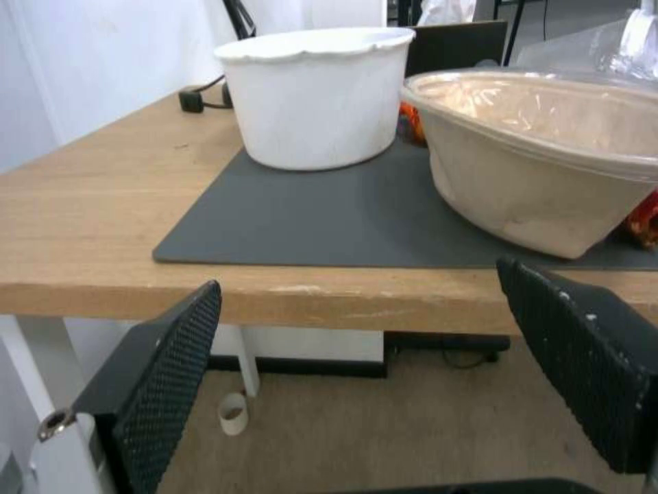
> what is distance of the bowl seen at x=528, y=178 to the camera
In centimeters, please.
18 cm
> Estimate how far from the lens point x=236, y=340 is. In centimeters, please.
106 cm
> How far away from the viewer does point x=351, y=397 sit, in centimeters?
108 cm
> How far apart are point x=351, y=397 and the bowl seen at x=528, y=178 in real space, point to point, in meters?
0.98 m
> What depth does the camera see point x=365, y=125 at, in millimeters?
328 mm
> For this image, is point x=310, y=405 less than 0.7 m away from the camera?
nope
